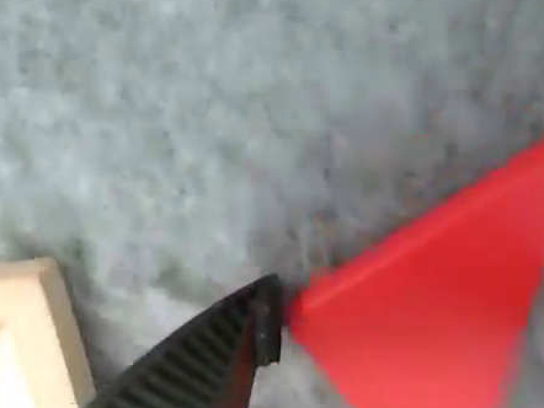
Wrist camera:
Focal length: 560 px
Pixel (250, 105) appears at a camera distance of 109 mm.
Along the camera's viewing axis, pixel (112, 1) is 105 mm out.
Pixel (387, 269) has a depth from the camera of 111 mm.
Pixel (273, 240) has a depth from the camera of 117 mm.
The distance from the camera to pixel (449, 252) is 108 mm.
